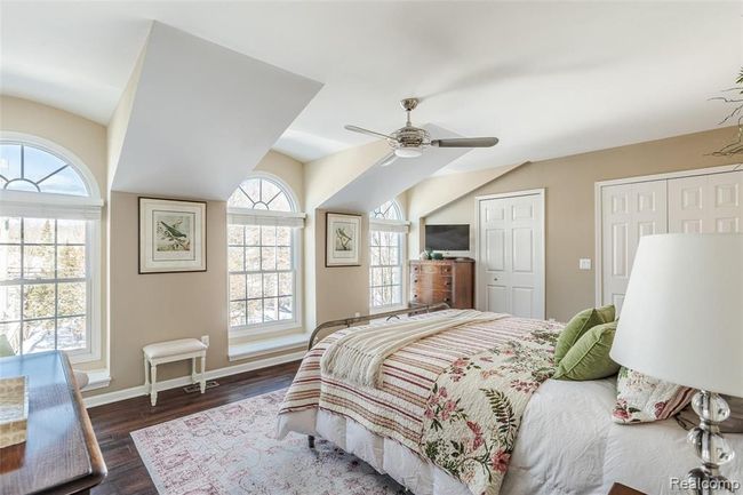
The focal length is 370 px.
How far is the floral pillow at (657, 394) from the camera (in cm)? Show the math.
Endpoints: (616, 391), (694, 391)
Real span ≈ 28.7 cm
Span in pixels = 694 - 616 = 78 px
Distance = focal length × real span / span in pixels = 370 × 28.7 / 78 = 136.1 cm
